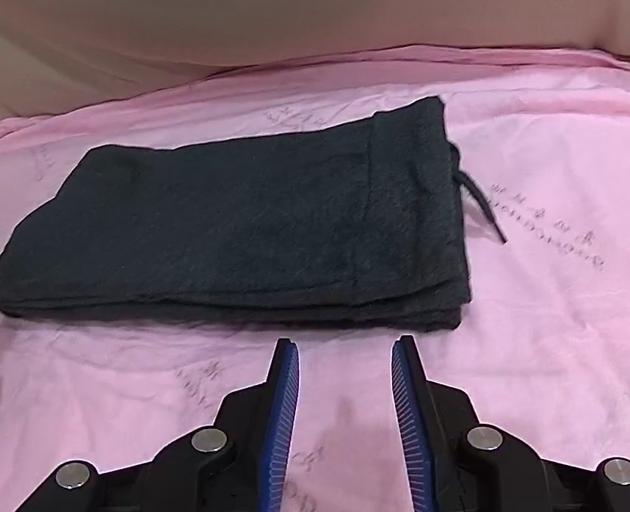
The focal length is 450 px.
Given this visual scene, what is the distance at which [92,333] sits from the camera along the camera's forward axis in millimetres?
278

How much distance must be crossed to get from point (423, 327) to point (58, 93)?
529 millimetres

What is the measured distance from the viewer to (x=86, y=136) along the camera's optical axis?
20.17 inches

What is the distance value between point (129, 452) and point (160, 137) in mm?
351

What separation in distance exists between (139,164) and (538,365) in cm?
33.7

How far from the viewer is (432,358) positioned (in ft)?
0.746

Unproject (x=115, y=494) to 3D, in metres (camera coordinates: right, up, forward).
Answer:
(-0.038, -0.044, 0.070)

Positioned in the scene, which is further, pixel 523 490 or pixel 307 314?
pixel 307 314

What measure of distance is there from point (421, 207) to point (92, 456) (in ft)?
0.743

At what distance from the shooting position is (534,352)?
0.710 feet

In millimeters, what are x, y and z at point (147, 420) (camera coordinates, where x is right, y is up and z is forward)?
(-92, -89, 225)

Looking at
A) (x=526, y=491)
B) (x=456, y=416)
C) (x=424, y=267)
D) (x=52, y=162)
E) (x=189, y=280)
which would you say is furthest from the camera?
(x=52, y=162)

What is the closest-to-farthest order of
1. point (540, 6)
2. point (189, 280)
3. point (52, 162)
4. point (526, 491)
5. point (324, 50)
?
1. point (526, 491)
2. point (189, 280)
3. point (540, 6)
4. point (324, 50)
5. point (52, 162)

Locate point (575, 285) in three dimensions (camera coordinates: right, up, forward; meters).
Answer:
(0.156, -0.019, 0.242)

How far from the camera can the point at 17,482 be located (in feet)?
0.657

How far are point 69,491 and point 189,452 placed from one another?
24 mm

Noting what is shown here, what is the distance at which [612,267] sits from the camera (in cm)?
24.4

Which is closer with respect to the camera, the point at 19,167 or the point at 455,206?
the point at 455,206

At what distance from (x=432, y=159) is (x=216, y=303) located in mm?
147

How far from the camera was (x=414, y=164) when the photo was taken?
0.258 m

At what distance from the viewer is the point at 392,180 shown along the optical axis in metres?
0.258

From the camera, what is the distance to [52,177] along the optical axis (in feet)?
1.498

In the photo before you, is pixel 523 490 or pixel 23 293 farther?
pixel 23 293
